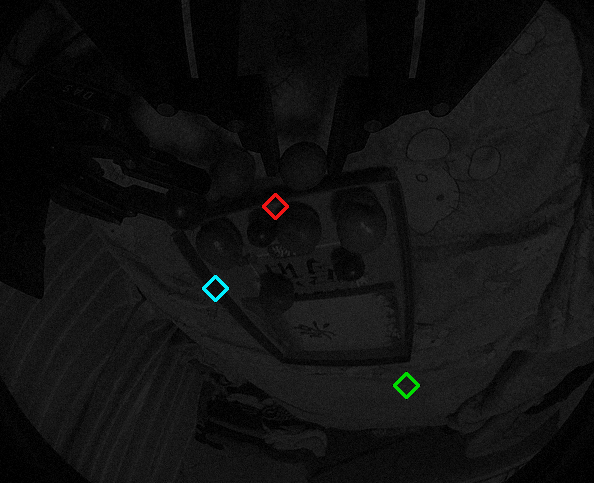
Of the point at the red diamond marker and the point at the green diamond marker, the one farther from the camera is the point at the green diamond marker.
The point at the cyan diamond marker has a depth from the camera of 0.270 m.
